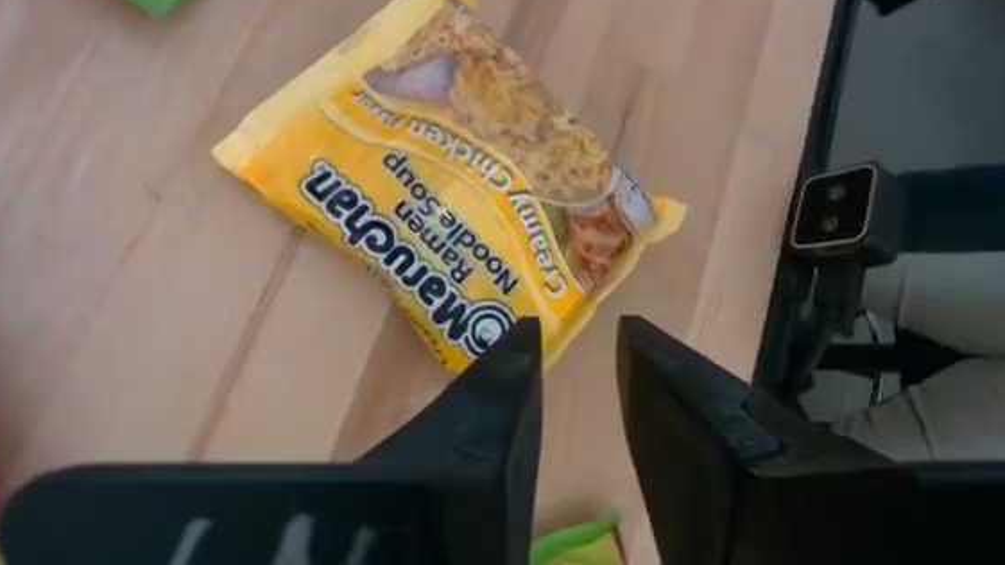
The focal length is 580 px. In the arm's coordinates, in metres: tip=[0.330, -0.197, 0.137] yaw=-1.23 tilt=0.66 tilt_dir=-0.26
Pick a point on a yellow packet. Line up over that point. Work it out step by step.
Yellow packet: at (454, 252)
Where the gripper would land: (429, 352)
Offset right in the picture: about 0.005 m
Offset up in the picture: about 0.036 m
Picture right, in the arm's axes = (cos(yaw), sin(yaw)) = (cos(-1.23), sin(-1.23)) = (0.334, -0.942)
Picture up, in the arm's axes = (-sin(yaw), cos(yaw)) = (0.942, 0.334)
Move = offset right * picture right + offset up * picture up = 0.005 * (0.334, -0.942) + 0.036 * (0.942, 0.334) = (0.036, 0.007) m
Goal = tip + move = (0.330, -0.197) + (0.036, 0.007) = (0.366, -0.190) m
Length of the move = sqrt(0.036^2 + 0.007^2) = 0.037 m
Lined up before moving (within 0.02 m)? 0.037 >= 0.02, so no
